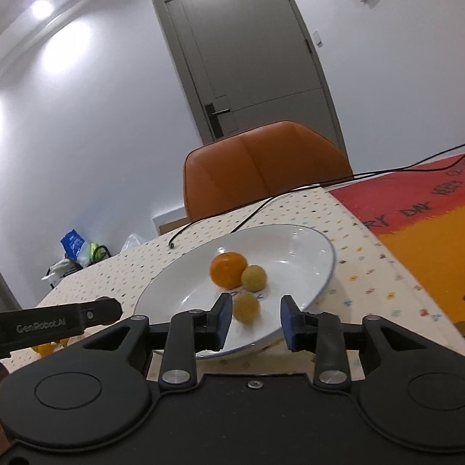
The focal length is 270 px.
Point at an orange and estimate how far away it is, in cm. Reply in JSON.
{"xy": [226, 268], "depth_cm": 27.9}
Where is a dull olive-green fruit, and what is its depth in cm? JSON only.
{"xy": [254, 278], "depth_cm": 26.5}
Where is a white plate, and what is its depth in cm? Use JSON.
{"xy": [296, 257], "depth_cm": 28.5}
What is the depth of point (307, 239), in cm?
28.1
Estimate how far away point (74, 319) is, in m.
0.12
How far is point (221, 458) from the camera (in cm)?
3.4
